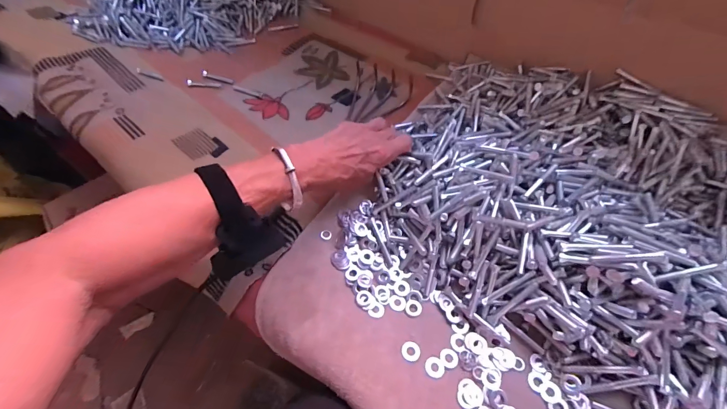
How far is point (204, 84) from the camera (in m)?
0.554
